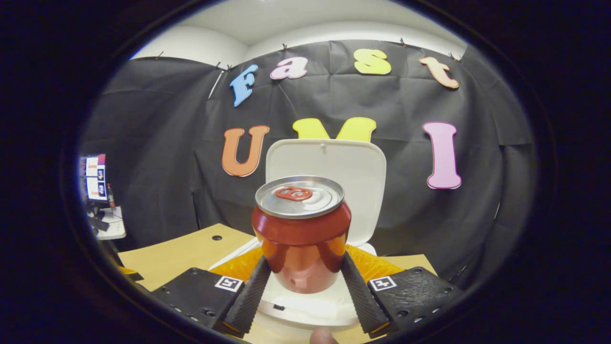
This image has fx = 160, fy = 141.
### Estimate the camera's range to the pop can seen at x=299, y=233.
7.6 cm

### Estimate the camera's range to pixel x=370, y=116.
55.0 cm

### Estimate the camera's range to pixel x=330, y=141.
23.3 cm

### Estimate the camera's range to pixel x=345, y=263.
10.5 cm

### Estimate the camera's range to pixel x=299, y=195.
9.4 cm

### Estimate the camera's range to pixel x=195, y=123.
80.7 cm

